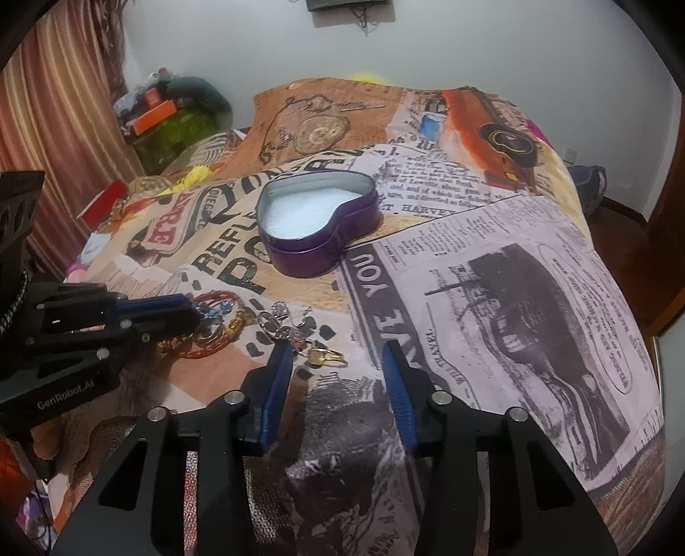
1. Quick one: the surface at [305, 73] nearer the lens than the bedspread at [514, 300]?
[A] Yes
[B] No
B
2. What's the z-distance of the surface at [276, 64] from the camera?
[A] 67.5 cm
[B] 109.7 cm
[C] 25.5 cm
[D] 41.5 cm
B
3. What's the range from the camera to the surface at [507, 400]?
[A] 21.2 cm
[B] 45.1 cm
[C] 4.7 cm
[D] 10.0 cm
D
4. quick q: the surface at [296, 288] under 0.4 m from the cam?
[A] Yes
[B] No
A
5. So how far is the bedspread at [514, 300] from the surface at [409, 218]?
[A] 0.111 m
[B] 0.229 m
A
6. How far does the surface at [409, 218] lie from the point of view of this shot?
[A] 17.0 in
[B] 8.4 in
B
